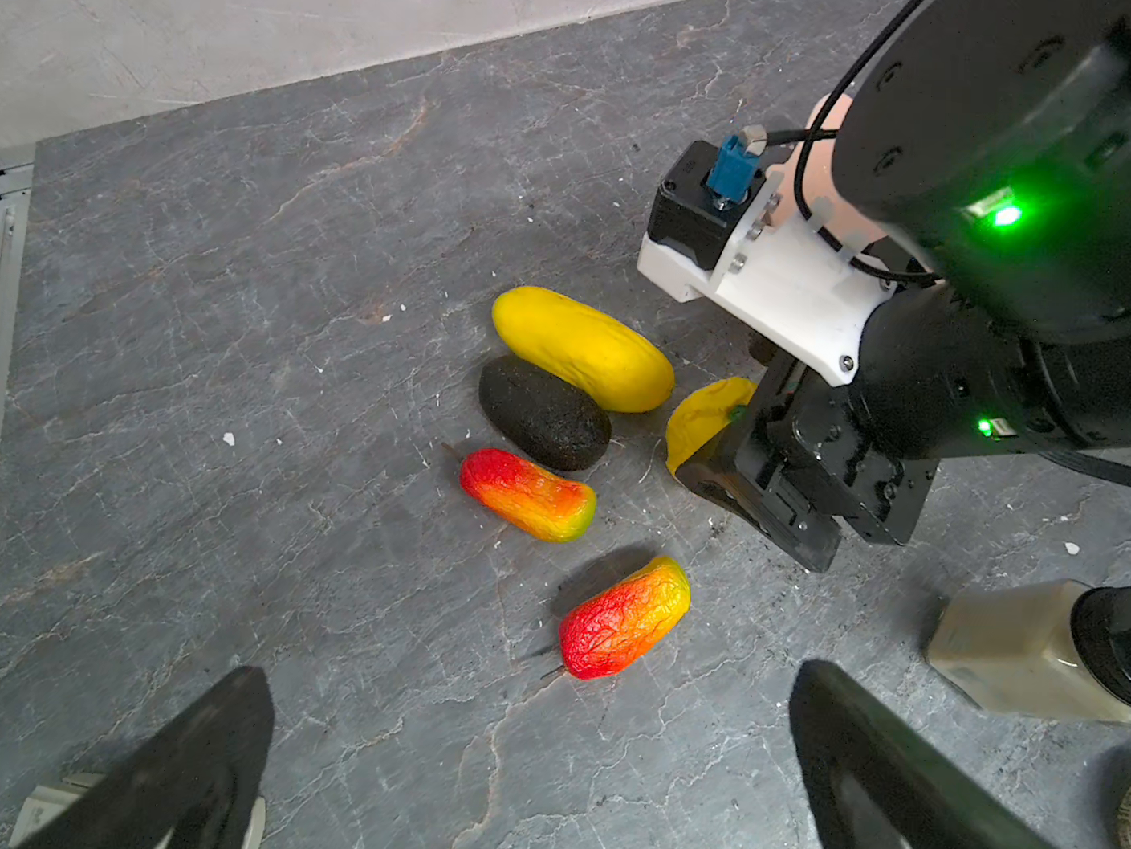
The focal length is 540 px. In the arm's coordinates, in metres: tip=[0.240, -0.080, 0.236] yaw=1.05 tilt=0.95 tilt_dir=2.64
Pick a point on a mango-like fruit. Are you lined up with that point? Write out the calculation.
Mango-like fruit: pixel (624, 617)
Going straight down, the gripper lands at: (539, 706)
Offset right in the picture ≈ 0.045 m
Offset up in the picture ≈ 0.038 m
Picture right, in the arm's axes = (cos(yaw), sin(yaw)) = (cos(1.05), sin(1.05)) = (0.498, 0.867)
Picture up, in the arm's axes = (-sin(yaw), cos(yaw)) = (-0.867, 0.498)
Move = offset right * picture right + offset up * picture up = 0.045 * (0.498, 0.867) + 0.038 * (-0.867, 0.498) = (-0.011, 0.058) m
Goal = tip + move = (0.240, -0.080) + (-0.011, 0.058) = (0.229, -0.022) m
Length of the move = sqrt((-0.011)^2 + 0.058^2) = 0.059 m
Lined up (within 0.02 m)? 0.059 >= 0.02, so no
